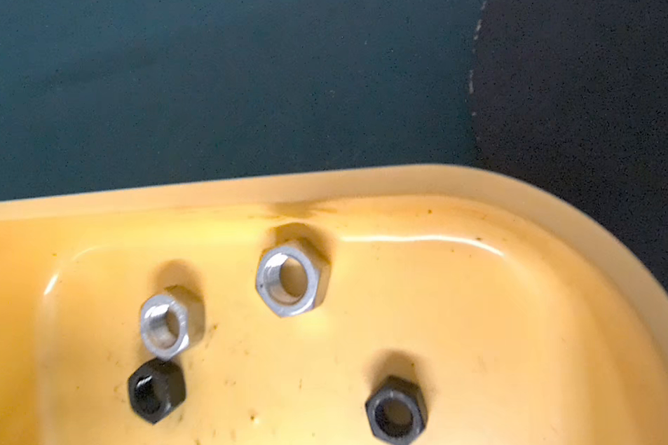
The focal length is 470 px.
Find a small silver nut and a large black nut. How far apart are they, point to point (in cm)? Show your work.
Small silver nut: pixel (293, 266), depth ≈ 16.5 cm
Large black nut: pixel (396, 406), depth ≈ 15.3 cm
Offset across the image ≈ 5.3 cm
Depth offset = 16.5 − 15.3 = 1.2 cm
Total distance = √(offset across the image² + depth offset²) = √(5.3² + 1.2²) = 5.4 cm
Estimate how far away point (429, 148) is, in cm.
16.3
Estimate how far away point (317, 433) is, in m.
0.171
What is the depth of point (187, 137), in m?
0.202
